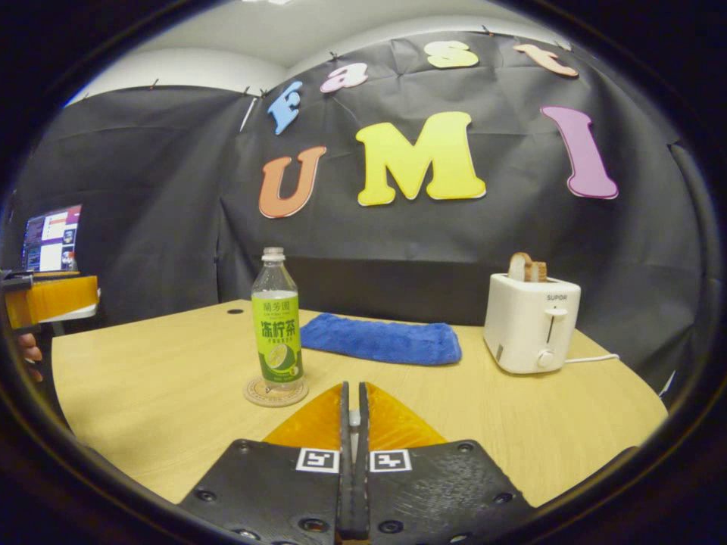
Seen from the camera, the point at 481,265 lies at a depth of 530 mm.
The direct distance between the round coaster located at 274,393 and the point at 524,172 works out to 711 mm.
The round coaster located at 274,393 has a depth from the camera of 266 mm.
Comparing the point at 538,278 with the point at 524,154, the object at greater depth is the point at 524,154.
With the point at 524,172 set to zero depth, the point at 223,201 sits at 550 mm.
The camera sees the point at 361,446 at a depth of 75 mm.
